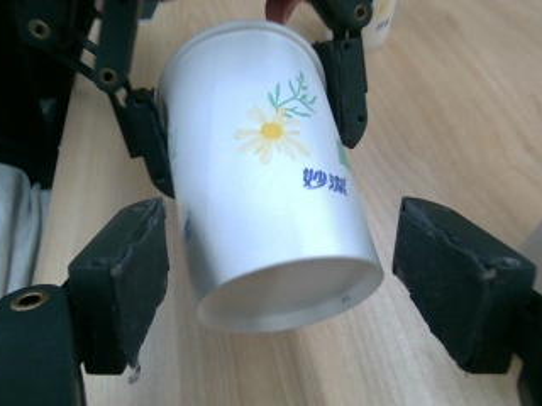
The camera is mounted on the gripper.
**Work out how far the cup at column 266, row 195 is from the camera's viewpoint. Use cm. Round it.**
Roughly 8cm.

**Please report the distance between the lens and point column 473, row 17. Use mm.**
Roughly 328mm.

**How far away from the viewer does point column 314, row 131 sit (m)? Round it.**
Roughly 0.09m.

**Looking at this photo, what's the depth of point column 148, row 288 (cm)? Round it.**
Roughly 8cm.

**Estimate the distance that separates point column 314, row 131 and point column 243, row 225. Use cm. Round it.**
Roughly 3cm.

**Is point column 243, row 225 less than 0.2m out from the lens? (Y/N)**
Y.

